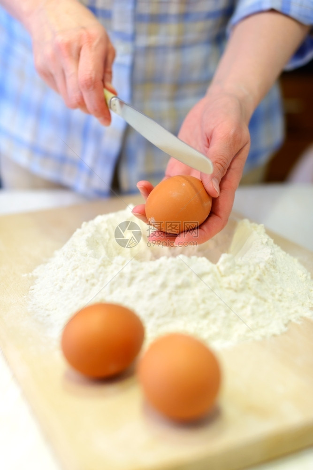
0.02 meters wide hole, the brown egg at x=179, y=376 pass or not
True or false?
false
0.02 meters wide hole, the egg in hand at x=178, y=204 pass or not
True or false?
false
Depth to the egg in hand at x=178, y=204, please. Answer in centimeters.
Roughly 54.4 centimeters from the viewpoint.
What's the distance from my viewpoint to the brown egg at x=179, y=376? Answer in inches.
16.2 inches.
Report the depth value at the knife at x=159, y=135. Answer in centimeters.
Looks like 54.6 centimeters.
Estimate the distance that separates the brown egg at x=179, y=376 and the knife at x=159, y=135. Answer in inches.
They're about 8.4 inches apart.
